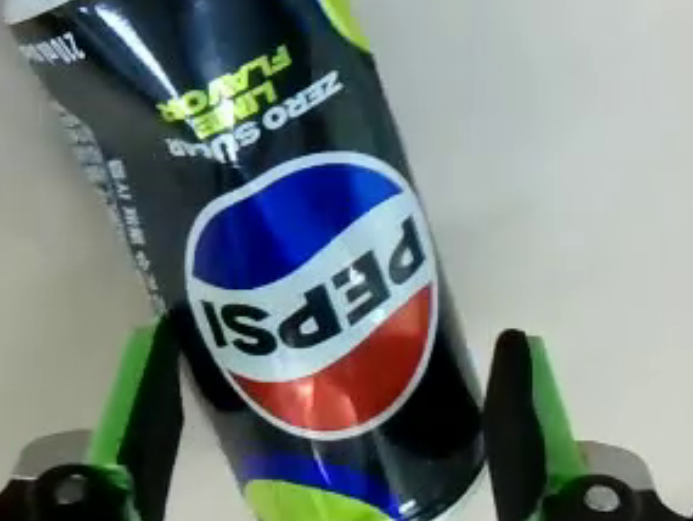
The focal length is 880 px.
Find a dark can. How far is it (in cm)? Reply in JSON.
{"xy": [193, 42], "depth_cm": 12.8}
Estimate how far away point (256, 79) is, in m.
0.130
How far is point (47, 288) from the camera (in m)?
0.176
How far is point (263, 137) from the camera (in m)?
0.131
